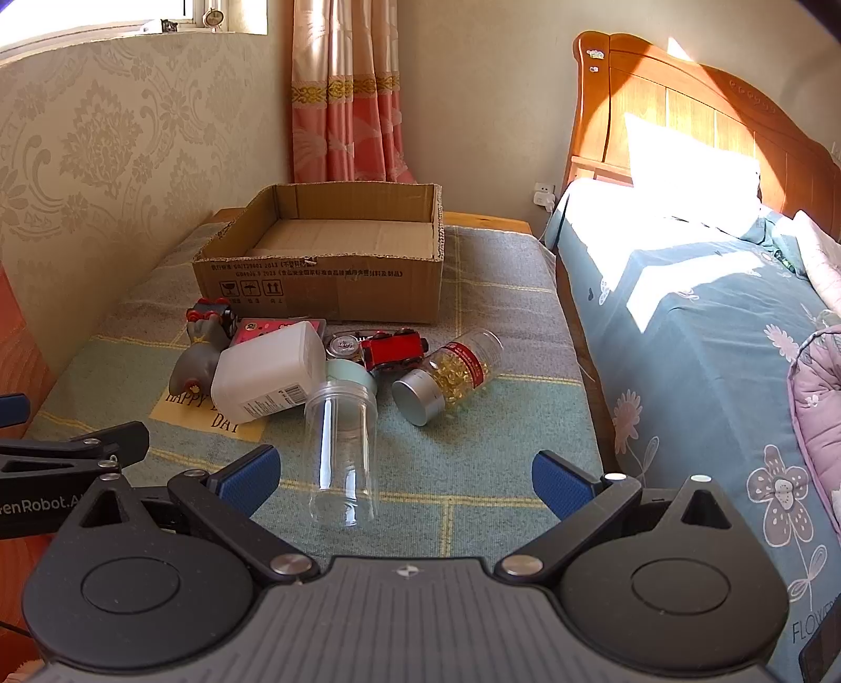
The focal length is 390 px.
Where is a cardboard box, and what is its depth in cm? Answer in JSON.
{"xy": [287, 236], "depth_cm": 51.1}
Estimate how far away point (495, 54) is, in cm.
110.3
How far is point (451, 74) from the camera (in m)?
1.180
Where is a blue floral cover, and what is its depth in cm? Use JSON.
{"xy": [696, 323], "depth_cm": 60.3}
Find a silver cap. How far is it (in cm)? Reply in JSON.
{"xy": [416, 392], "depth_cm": 27.9}
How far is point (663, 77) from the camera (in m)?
0.946
